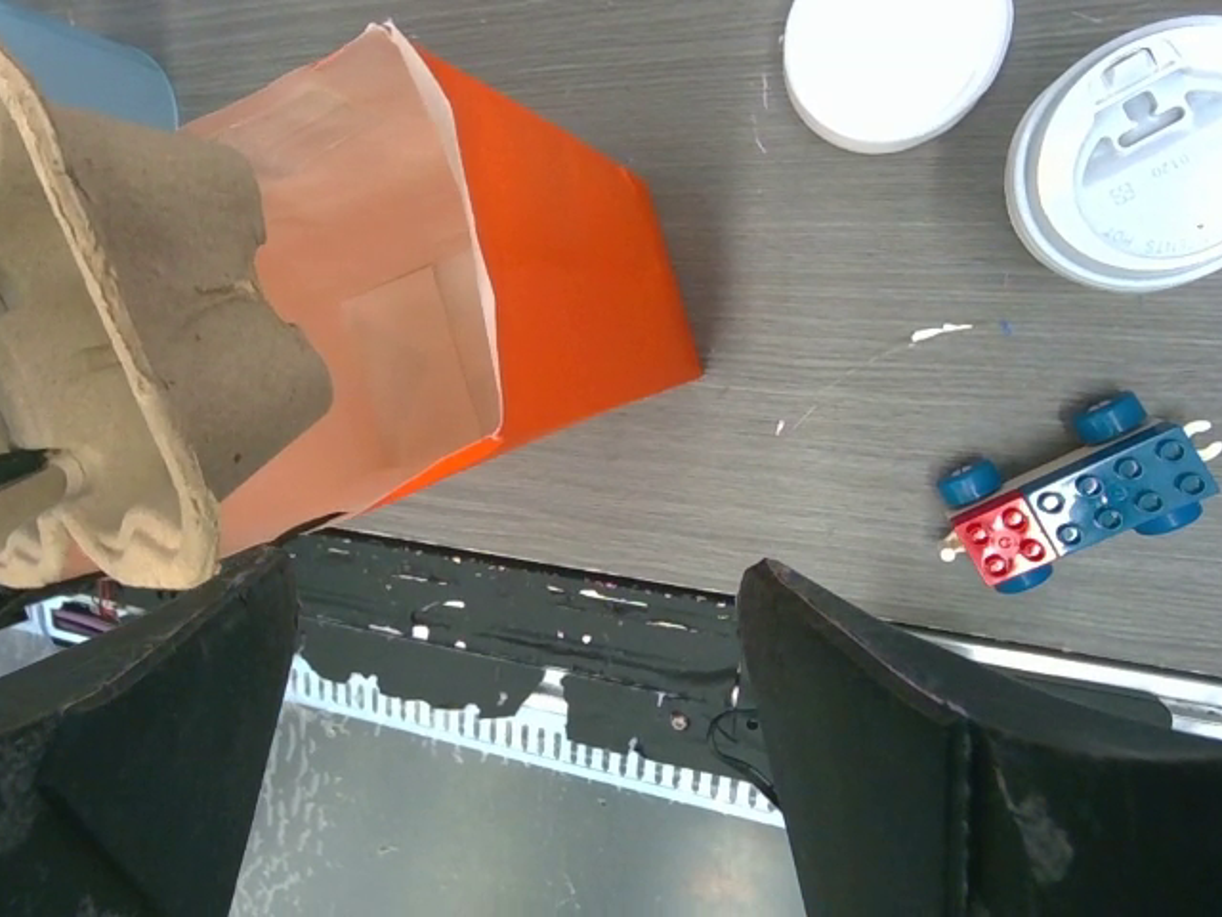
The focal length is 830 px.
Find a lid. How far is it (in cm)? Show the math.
Location: (894, 62)
Edge pixels: (785, 76), (993, 76)
Size in the image = 993 - 785 = 208 px
Actual size ≈ 8.7 cm
Distance from the camera = focal length * actual size / size in the image = 830 * 8.7 / 208 = 34.7 cm
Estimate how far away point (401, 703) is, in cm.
55.7
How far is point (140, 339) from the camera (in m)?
0.137
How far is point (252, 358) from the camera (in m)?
0.161
